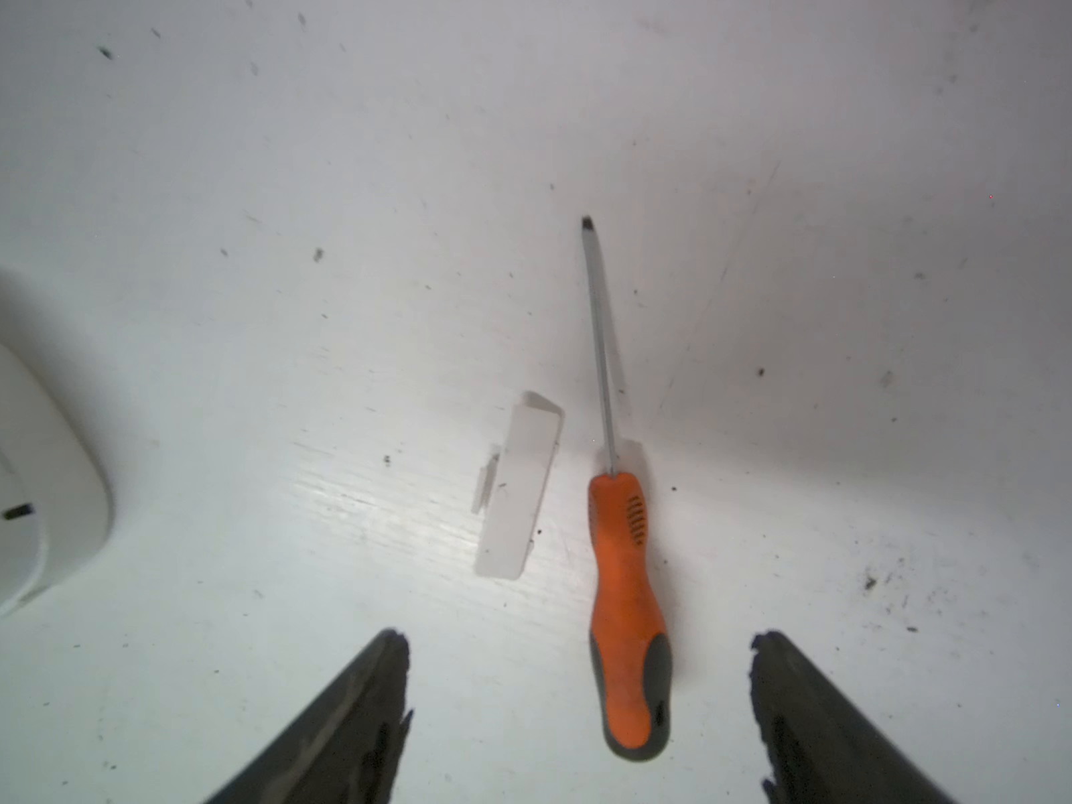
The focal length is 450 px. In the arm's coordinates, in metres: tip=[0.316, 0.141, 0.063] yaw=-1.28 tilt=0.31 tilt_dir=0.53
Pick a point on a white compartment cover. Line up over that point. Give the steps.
White compartment cover: pixel (520, 487)
Spot straight below the gripper: (585, 546)
Offset right in the picture ≈ -0.023 m
Offset up in the picture ≈ 0.012 m
Picture right, in the arm's axes = (cos(yaw), sin(yaw)) = (cos(-1.28), sin(-1.28)) = (0.287, -0.958)
Picture up, in the arm's axes = (-sin(yaw), cos(yaw)) = (0.958, 0.287)
Move = offset right × picture right + offset up × picture up = -0.023 × (0.287, -0.958) + 0.012 × (0.958, 0.287) = (0.005, 0.025) m
Target = tip + move = (0.316, 0.141) + (0.005, 0.025) = (0.321, 0.166) m
Length of the move = √(0.005² + 0.025²) = 0.025 m
Lined up before moving (within 0.02 m)? 0.025 ≥ 0.02, so no
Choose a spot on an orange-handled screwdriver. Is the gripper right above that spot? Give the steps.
Orange-handled screwdriver: pixel (628, 606)
Spot straight below the gripper: (585, 546)
Offset right in the picture ≈ 0.012 m
Offset up in the picture ≈ -0.014 m
Picture right, in the arm's axes = (cos(yaw), sin(yaw)) = (cos(-1.28), sin(-1.28)) = (0.287, -0.958)
Picture up, in the arm's axes = (-sin(yaw), cos(yaw)) = (0.958, 0.287)
Move = offset right × picture right + offset up × picture up = 0.012 × (0.287, -0.958) + (-0.014) × (0.958, 0.287) = (-0.010, -0.016) m
Target = tip + move = (0.316, 0.141) + (-0.010, -0.016) = (0.306, 0.125) m
Length of the move = √((-0.010)² + (-0.016)²) = 0.019 m
Lined up (within 0.02 m)? 0.019 < 0.02, so yes
